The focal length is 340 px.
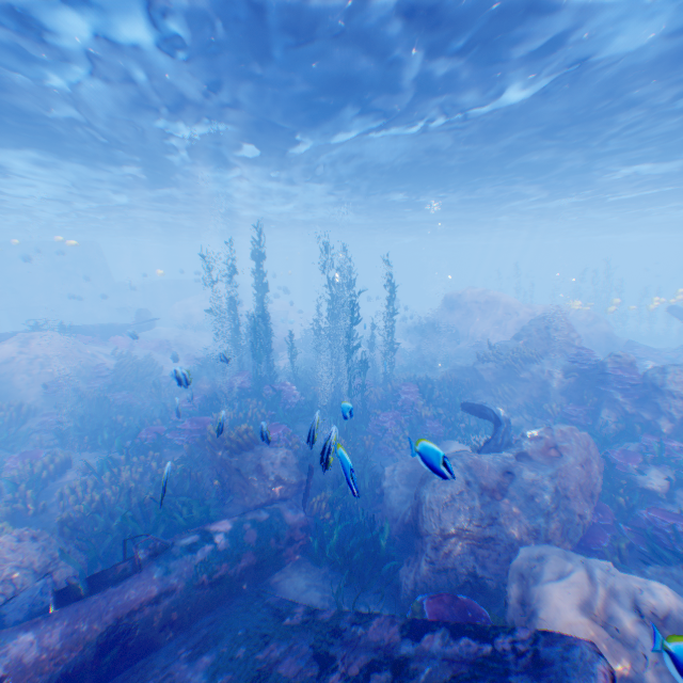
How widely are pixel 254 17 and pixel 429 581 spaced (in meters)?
13.6

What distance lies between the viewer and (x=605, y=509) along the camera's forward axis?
352 inches

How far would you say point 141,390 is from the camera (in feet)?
60.2

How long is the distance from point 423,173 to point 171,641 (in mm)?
23133

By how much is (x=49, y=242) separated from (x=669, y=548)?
172 feet

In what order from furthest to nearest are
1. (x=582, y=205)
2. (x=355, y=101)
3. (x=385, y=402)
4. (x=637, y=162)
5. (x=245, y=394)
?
(x=582, y=205)
(x=637, y=162)
(x=385, y=402)
(x=245, y=394)
(x=355, y=101)

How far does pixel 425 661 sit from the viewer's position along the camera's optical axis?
3.96 metres

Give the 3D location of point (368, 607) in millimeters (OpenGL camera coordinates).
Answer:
(510, -4986, -6395)

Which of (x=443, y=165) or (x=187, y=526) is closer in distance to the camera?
(x=187, y=526)

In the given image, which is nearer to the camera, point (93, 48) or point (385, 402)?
point (93, 48)

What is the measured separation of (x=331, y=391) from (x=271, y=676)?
45.7 feet

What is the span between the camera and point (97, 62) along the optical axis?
403 inches

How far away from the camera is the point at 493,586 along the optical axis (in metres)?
6.49

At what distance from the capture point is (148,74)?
35.6 feet

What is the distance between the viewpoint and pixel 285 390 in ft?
50.8

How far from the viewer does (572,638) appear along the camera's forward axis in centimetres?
348

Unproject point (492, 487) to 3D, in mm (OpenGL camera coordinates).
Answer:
(3482, -3359, -7875)

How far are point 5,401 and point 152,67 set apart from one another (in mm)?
13906

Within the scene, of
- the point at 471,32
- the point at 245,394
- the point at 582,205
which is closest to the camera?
the point at 471,32

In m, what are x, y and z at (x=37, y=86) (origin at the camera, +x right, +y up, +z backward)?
(-10.20, 8.55, -11.48)

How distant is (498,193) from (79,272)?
4410 centimetres

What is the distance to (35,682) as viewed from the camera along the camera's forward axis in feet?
14.3

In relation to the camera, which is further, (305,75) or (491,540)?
(305,75)
